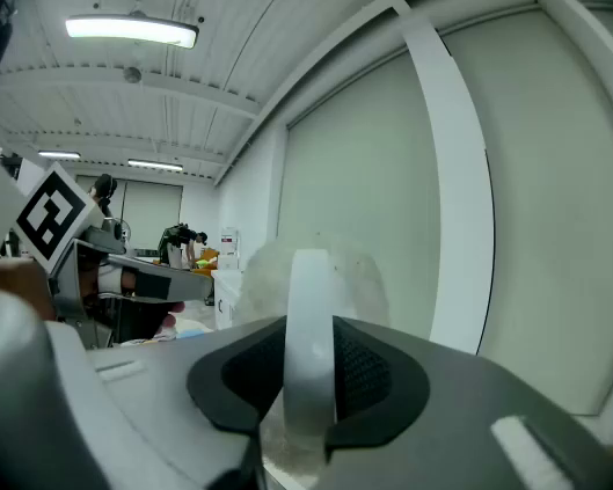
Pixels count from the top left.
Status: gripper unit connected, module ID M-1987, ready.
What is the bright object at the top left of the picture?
It is a ceiling light that is switched on.
What depth does the camera see point (x=298, y=204) at? [centimetres] A rough figure will do. Reply in plain English.
I'd say 166 cm.
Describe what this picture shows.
A wide-angle view from a gripper shows a pale object between its dark jaws, in a bright white room with ceiling lights, large pale window coverings, and another device with a black and white marker at the left.
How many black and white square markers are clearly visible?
There is one black and white square marker.
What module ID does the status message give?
M-1987
